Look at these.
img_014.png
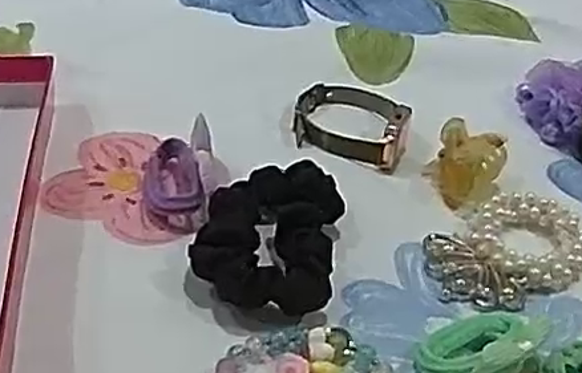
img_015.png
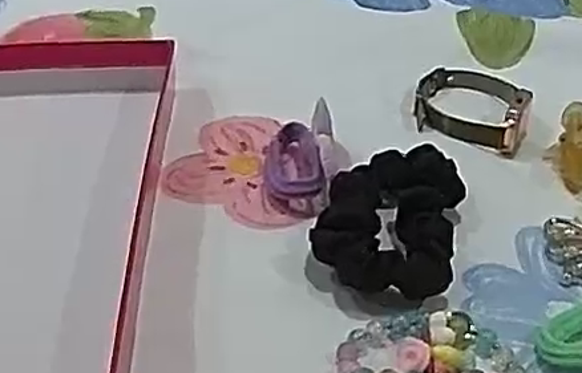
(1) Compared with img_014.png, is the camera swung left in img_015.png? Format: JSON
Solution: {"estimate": "yes"}
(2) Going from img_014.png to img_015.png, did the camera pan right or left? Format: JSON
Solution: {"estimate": "left"}
